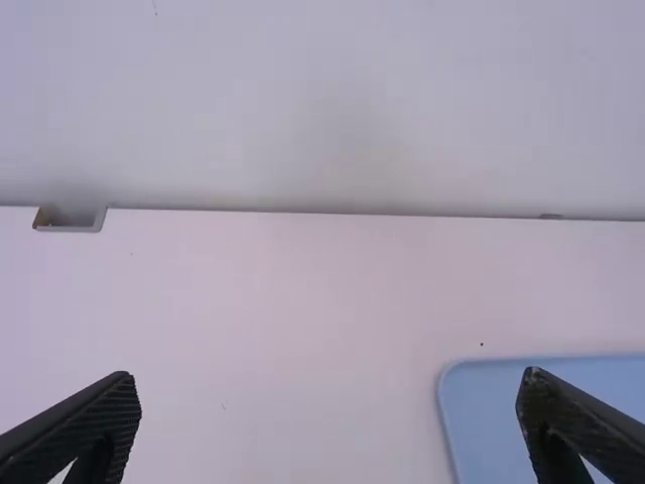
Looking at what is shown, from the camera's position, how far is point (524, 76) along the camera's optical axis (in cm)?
35.9

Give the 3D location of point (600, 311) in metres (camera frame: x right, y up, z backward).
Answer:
(0.311, -0.073, -0.441)

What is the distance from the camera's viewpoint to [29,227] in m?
0.394

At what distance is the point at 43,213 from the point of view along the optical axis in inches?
16.17

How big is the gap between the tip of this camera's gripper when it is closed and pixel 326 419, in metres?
0.262

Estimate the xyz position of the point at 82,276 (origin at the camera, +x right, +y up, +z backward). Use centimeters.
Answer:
(-22.9, -2.9, -37.2)

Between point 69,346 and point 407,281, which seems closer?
point 69,346

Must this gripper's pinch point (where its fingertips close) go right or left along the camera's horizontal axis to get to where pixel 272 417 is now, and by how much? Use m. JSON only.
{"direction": "left", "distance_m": 0.043}

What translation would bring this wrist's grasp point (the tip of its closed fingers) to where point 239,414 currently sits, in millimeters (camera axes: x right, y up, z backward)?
(-70, -104, -229)

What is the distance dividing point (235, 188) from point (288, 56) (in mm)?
165

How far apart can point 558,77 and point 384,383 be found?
0.325 m

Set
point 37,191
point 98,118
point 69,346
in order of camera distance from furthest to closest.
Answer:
point 37,191 → point 98,118 → point 69,346

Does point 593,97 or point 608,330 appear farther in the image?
point 608,330

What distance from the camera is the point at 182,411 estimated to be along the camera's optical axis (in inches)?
12.54

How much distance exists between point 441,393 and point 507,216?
28.4 centimetres

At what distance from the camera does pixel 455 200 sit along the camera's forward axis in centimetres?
49.5

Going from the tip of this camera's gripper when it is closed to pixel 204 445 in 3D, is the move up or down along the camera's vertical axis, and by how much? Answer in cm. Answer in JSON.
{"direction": "down", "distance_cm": 12.1}

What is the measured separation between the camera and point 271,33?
0.310 meters

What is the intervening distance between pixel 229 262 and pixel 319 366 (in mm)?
140

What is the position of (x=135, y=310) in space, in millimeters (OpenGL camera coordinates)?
(-173, -58, -362)

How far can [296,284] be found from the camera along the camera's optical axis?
0.403m

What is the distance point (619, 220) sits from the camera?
556 mm

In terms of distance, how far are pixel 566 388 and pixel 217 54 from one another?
0.333 meters

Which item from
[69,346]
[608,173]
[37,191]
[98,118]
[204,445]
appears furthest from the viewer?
[608,173]

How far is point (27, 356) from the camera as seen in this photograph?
324 millimetres

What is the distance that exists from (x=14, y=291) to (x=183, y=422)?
0.200 meters

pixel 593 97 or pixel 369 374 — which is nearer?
pixel 369 374
